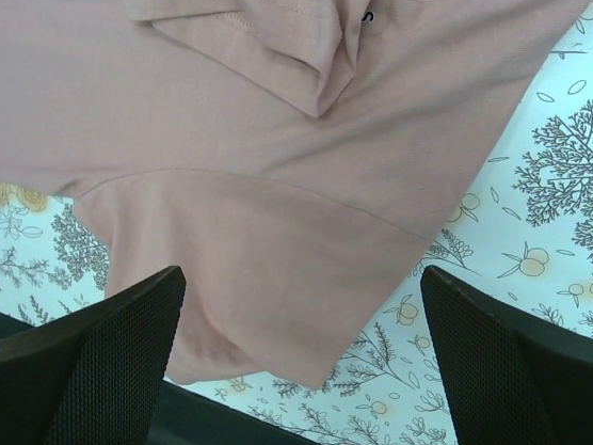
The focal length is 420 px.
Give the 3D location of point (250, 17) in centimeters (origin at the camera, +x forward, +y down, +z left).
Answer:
(20.7, -10.1, 2.3)

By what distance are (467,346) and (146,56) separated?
22.2cm

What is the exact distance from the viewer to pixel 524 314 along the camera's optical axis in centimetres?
9.8

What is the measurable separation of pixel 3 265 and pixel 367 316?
0.286 m

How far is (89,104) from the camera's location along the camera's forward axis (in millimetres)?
258

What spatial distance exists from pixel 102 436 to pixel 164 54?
0.658 feet

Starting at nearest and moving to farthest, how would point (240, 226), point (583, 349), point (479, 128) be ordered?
1. point (583, 349)
2. point (479, 128)
3. point (240, 226)

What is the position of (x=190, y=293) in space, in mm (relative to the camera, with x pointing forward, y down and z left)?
(274, 47, 69)

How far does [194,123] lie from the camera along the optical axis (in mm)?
238

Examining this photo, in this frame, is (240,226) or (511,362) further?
(240,226)

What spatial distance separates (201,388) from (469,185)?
0.227m

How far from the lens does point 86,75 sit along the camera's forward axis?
252 millimetres

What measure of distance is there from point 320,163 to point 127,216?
0.136 meters

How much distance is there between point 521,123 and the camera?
0.184 meters

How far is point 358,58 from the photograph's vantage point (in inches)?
7.84

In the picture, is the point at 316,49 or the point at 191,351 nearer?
the point at 316,49

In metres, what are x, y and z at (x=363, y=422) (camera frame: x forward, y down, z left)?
(0.260, 0.125, -0.042)

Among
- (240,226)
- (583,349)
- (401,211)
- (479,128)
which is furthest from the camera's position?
(240,226)

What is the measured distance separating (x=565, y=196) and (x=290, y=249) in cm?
14.0

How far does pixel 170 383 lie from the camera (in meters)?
0.307

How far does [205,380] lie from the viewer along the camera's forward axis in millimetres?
275

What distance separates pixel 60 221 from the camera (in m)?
0.296

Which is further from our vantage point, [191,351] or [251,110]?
[191,351]
